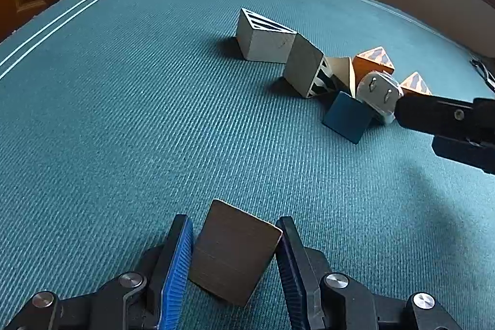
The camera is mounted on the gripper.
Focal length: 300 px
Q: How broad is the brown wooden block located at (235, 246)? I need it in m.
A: 0.029 meters
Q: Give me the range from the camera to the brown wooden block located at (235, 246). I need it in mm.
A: 108 millimeters
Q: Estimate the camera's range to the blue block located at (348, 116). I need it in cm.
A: 19.1 centimeters
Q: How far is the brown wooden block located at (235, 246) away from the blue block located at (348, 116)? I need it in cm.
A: 12.8 centimeters
